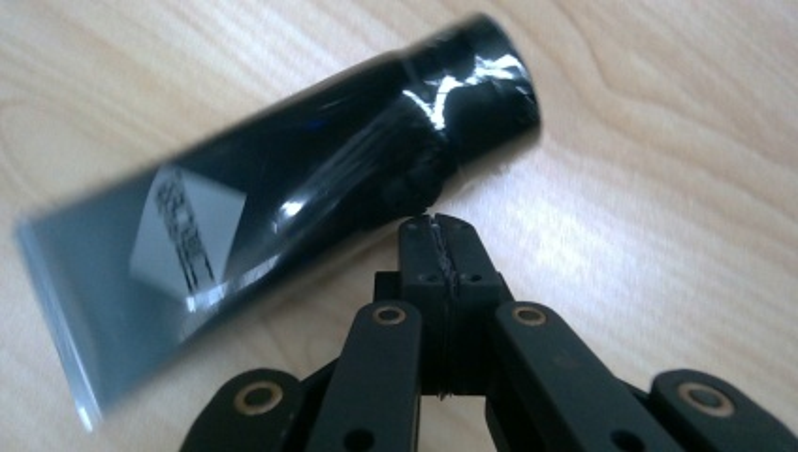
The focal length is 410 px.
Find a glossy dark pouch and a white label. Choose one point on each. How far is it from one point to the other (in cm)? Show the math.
Glossy dark pouch: pixel (147, 257), depth ≈ 9.5 cm
White label: pixel (192, 208), depth ≈ 9.7 cm
Difference across the image ≈ 1.5 cm
Depth difference = 9.7 - 9.5 = 0.2 cm
Straight-line distance = sqrt(difference across the image^2 + depth difference^2) = sqrt(1.5^2 + 0.2^2) = 1.5 cm
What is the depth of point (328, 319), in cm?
12.4
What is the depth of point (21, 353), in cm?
12.0
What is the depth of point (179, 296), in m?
0.097
